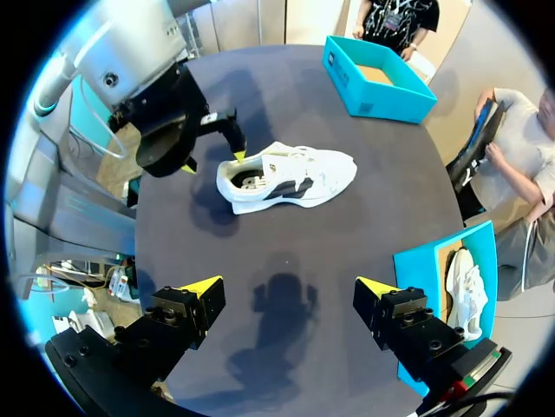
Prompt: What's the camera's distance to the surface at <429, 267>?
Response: about 24.5 centimetres

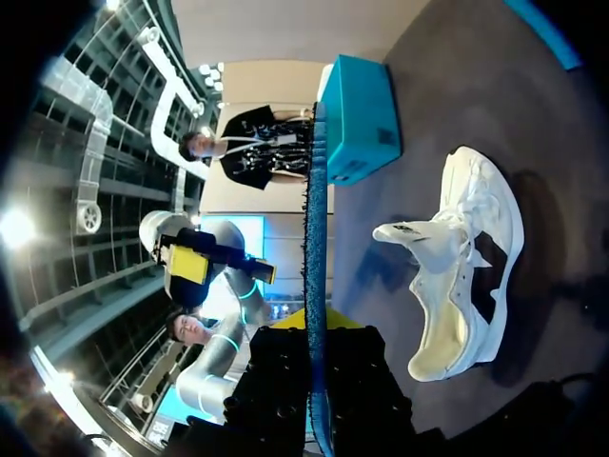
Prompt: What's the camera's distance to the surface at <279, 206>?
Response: about 200.1 centimetres

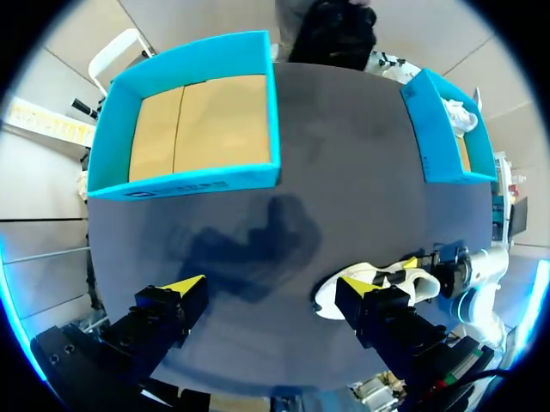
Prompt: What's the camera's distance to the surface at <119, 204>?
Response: about 34.7 centimetres

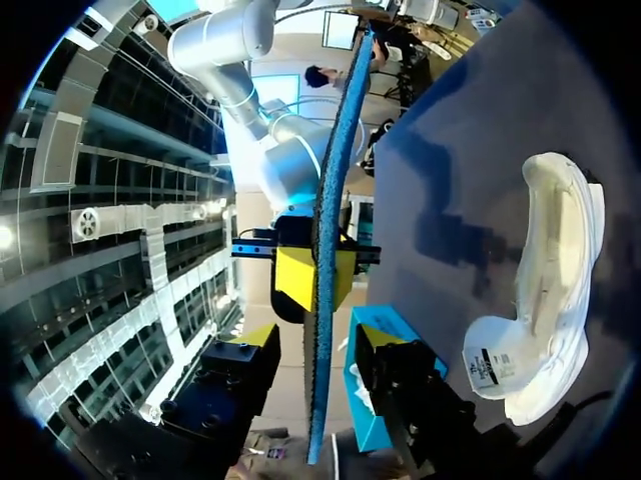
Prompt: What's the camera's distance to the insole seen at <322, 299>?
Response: about 7.0 centimetres

